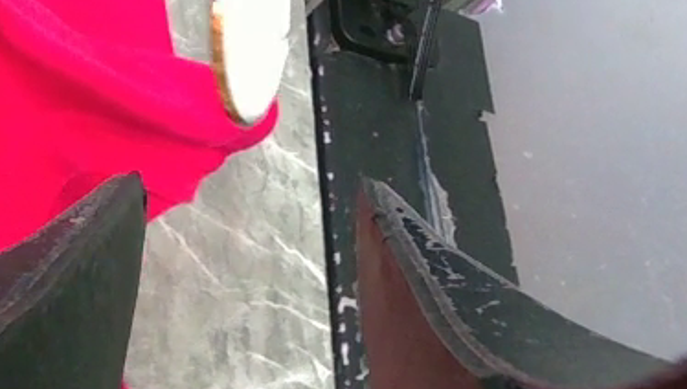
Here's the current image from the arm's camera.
Question: At what distance from the camera does pixel (166, 101) appear?
Answer: about 0.269 m

Question: Which lies at a shorter distance from the camera: pixel (338, 74) or pixel (19, 167)?
Answer: pixel (19, 167)

Question: Is pixel (382, 153) more in the foreground than pixel (434, 345)? (yes/no)
Answer: no

Question: At what distance from the camera does pixel (608, 177) appear?
Answer: about 0.519 m

Question: How far does pixel (138, 133) lie from the point of view of this shot?
Answer: about 0.289 m

